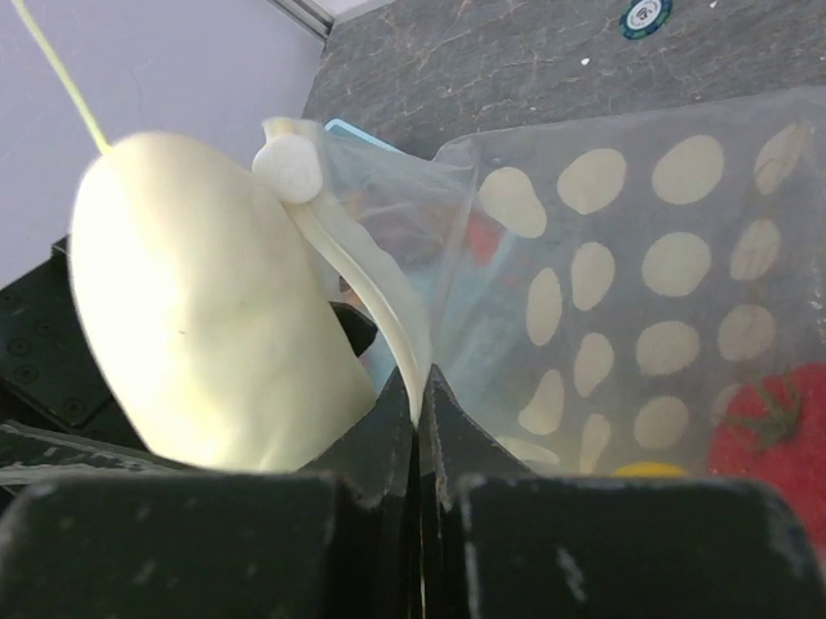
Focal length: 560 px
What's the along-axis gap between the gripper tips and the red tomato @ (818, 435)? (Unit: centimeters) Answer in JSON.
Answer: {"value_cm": 4.8}
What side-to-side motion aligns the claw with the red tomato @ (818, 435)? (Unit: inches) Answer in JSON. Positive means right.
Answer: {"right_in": 8.0}
